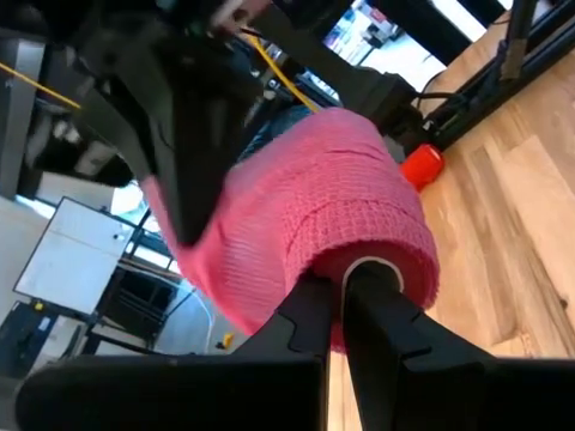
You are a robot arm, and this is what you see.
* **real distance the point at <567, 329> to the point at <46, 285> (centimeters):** 468
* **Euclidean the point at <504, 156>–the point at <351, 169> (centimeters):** 44
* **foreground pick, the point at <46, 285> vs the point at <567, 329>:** point at <567, 329>
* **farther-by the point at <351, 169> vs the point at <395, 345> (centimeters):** 6
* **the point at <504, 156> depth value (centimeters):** 48
